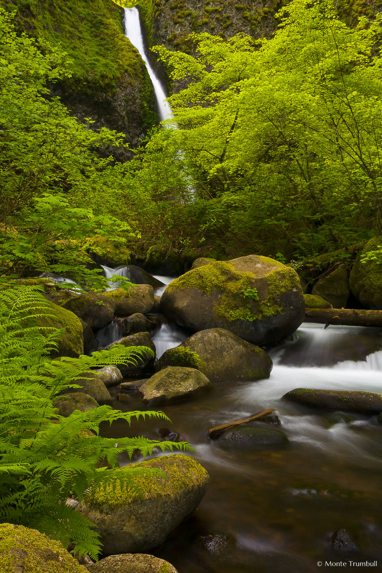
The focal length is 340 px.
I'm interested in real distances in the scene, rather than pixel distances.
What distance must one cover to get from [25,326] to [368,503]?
4.76 meters

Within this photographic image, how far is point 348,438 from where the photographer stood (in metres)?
4.65

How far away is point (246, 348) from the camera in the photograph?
23.2ft

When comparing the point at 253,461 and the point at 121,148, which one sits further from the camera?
the point at 121,148

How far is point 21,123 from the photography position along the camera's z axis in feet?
15.4

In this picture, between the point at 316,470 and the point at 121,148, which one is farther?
the point at 121,148

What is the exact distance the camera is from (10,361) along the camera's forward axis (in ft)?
7.65

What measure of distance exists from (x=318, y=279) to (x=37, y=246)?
30.6ft

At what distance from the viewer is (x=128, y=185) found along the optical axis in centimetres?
1283

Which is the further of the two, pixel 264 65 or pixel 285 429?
pixel 264 65

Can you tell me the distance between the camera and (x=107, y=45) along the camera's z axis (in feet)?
79.5

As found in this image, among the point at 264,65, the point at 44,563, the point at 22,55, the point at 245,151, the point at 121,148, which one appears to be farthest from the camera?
the point at 121,148

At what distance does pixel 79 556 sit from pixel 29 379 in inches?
43.2

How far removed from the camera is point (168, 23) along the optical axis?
26.2 meters

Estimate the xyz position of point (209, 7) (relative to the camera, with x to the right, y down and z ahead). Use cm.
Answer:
(137, -2064, 2500)

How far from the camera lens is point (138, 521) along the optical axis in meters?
2.50

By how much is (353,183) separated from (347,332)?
409 cm

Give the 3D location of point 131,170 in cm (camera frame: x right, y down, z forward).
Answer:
(-245, -478, 1393)

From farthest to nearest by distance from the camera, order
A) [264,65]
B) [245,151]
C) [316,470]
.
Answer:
1. [264,65]
2. [245,151]
3. [316,470]

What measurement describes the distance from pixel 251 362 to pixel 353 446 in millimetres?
2729

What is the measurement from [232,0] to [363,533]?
31.7 metres

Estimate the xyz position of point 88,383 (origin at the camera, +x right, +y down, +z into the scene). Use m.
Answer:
(-1.65, 1.56, 5.43)

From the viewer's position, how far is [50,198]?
3.64m
